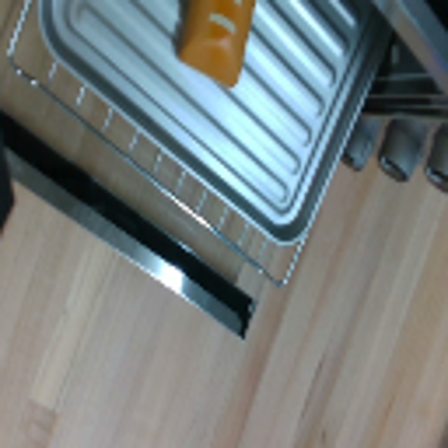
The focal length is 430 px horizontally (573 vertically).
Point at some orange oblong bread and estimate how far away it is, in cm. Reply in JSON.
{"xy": [215, 36], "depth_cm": 33.7}
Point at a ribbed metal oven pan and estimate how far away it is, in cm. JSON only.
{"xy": [264, 131], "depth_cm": 38.4}
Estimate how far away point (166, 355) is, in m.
0.473
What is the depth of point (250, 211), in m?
0.384
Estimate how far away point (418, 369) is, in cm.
58.7
